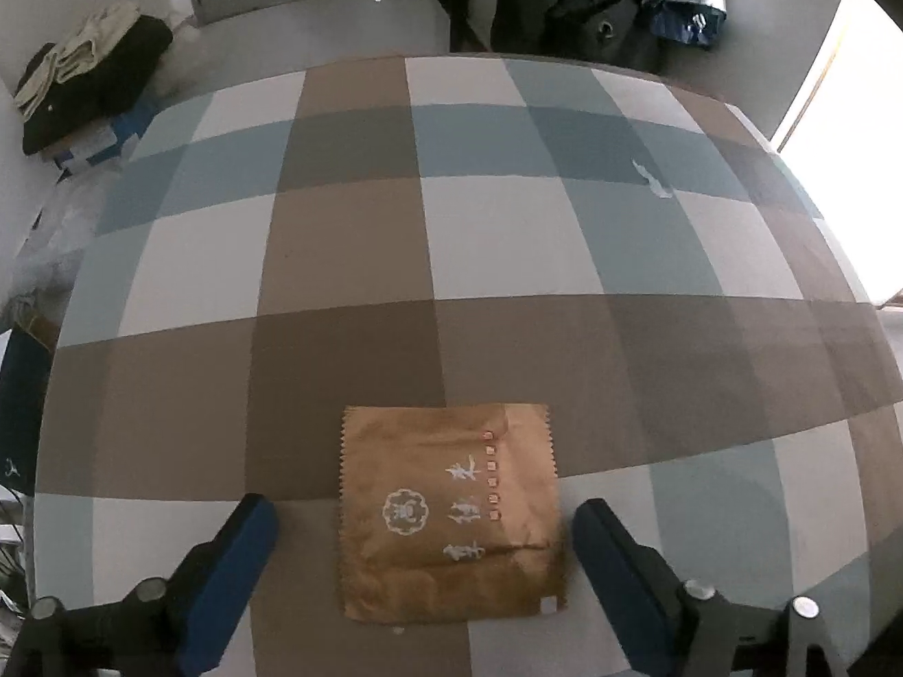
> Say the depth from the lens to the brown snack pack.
0.111 m
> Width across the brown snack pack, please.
0.062 m
